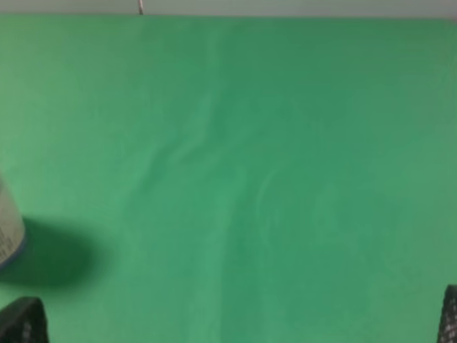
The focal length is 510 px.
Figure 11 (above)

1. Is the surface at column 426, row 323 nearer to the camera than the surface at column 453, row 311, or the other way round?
the surface at column 453, row 311
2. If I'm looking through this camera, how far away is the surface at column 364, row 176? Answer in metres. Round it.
0.48 m
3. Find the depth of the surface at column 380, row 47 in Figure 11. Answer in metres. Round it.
0.63 m
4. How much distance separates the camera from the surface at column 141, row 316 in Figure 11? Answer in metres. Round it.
0.37 m
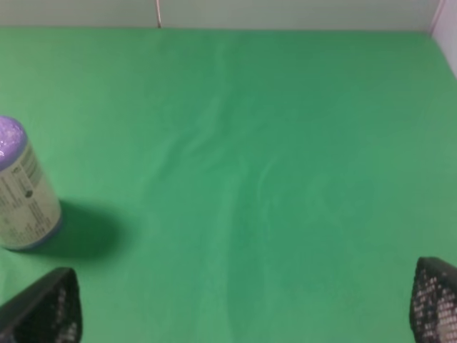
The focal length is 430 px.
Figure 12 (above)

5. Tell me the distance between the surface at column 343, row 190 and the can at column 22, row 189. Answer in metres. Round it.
0.31 m
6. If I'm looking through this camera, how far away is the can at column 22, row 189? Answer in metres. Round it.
0.34 m
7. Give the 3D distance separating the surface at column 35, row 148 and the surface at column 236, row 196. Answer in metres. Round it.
0.23 m
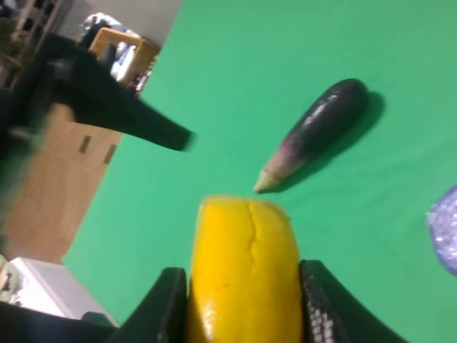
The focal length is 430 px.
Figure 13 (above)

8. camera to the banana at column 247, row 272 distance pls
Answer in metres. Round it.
0.10 m
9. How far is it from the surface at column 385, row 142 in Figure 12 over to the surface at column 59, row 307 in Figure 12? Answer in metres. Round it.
0.46 m
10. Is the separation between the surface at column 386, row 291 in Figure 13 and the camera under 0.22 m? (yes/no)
no
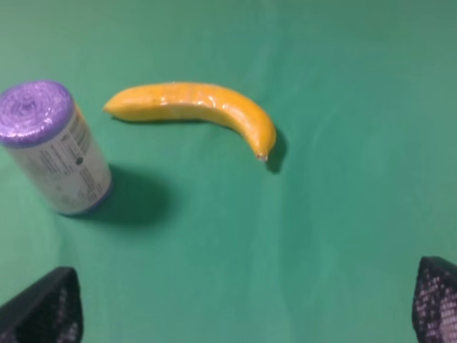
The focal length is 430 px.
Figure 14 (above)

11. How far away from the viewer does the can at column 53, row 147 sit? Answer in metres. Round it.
0.32 m
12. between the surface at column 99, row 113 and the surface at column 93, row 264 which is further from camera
the surface at column 99, row 113
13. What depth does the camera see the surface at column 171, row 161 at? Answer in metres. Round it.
0.43 m
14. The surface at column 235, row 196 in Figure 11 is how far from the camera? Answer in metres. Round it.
0.46 m
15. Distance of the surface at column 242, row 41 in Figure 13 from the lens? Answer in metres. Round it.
0.72 m
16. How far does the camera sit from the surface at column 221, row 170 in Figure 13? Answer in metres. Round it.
0.64 m
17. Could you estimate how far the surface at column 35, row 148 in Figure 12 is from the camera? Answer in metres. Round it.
0.48 m
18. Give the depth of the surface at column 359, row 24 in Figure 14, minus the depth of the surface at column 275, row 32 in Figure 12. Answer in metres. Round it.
-0.12 m
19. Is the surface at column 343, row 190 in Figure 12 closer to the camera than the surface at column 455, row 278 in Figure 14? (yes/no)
no
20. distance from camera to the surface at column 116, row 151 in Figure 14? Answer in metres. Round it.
0.44 m
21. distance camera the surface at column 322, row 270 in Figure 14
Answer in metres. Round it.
0.36 m
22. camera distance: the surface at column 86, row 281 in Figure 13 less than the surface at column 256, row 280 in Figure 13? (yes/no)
no
